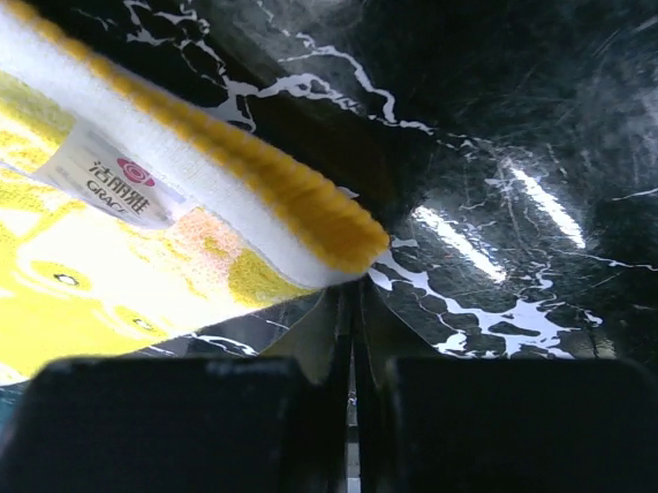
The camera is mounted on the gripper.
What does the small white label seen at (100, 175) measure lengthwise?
3.0 cm

